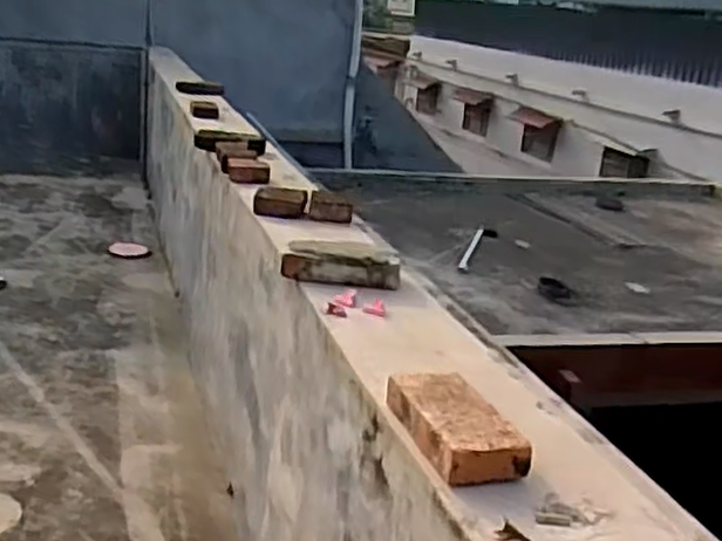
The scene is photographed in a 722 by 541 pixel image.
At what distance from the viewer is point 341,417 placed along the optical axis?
1.407m

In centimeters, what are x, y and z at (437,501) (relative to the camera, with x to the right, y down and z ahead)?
(9.2, 27.9, 101.5)

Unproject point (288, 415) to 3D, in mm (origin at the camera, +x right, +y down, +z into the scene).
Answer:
(-156, 313, 1807)

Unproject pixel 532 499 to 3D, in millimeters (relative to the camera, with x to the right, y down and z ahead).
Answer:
(205, 274, 1008)

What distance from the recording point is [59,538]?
92.06 inches

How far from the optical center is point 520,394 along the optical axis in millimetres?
1270

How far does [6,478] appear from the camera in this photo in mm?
2623

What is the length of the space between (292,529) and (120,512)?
92.5cm

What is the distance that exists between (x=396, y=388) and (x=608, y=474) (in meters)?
0.301

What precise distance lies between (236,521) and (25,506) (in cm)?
63.7

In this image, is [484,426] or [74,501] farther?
[74,501]

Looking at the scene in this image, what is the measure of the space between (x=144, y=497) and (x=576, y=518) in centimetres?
187.9

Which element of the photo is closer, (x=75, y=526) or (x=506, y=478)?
(x=506, y=478)

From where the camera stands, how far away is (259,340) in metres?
2.109

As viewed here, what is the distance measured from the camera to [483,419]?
1.096m

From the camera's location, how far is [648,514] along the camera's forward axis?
1.014 meters

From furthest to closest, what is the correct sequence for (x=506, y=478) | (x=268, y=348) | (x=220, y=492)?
(x=220, y=492) > (x=268, y=348) > (x=506, y=478)

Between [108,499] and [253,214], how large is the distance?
3.410 ft

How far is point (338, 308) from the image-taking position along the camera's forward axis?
5.126 feet

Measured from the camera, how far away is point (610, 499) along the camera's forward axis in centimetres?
102.9

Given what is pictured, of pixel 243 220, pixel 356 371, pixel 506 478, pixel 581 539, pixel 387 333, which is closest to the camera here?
pixel 581 539

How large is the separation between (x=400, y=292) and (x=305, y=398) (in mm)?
285

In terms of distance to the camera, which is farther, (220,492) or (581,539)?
(220,492)
